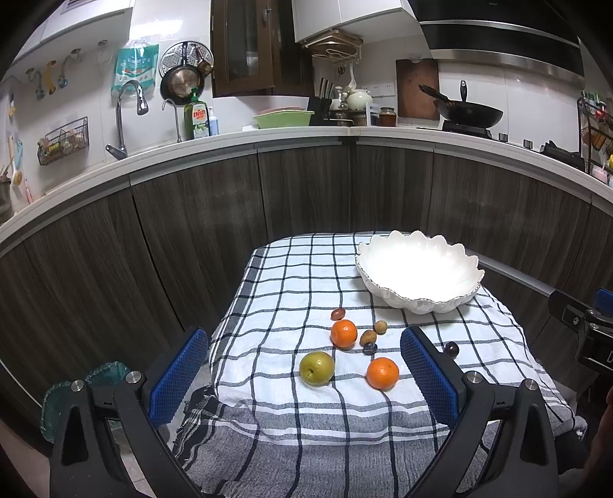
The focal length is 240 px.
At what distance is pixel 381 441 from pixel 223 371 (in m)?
0.24

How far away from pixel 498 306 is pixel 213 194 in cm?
78.4

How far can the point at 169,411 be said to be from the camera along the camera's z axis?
63 mm

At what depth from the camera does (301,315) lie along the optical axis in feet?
1.39

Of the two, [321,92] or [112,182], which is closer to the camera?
[112,182]

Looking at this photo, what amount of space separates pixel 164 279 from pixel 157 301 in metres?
0.08

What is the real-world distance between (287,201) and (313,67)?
4.052ft

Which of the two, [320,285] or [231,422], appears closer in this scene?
[231,422]

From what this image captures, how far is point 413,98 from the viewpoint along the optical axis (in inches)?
39.17

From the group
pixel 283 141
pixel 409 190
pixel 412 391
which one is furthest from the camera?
pixel 409 190

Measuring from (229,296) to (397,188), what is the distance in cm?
74.0

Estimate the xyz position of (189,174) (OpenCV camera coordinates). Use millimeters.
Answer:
(-315, -238, 567)

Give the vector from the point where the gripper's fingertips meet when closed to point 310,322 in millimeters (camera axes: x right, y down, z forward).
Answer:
(13, 74, 274)

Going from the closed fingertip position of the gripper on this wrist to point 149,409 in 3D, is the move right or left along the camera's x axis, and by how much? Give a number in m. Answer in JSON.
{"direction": "left", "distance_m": 0.050}

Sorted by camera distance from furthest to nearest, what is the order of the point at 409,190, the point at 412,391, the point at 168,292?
1. the point at 409,190
2. the point at 168,292
3. the point at 412,391

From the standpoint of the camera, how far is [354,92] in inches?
43.58

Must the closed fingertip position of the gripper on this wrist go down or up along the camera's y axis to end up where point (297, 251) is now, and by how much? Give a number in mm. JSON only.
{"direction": "up", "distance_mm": 60}

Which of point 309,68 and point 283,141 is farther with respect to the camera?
point 309,68

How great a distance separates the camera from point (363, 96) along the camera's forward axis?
1099 millimetres

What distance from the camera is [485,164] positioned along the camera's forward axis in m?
0.52

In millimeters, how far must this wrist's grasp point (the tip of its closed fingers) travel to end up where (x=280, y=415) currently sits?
203

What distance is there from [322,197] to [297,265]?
44.4 centimetres

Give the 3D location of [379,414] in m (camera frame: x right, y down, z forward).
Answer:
(0.095, 0.194, 0.240)

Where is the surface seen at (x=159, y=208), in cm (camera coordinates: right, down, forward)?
(-39.1, -14.0, 54.5)

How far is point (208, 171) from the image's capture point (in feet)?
1.96

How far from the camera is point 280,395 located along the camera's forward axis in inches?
11.03

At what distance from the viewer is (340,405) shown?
25.9 centimetres
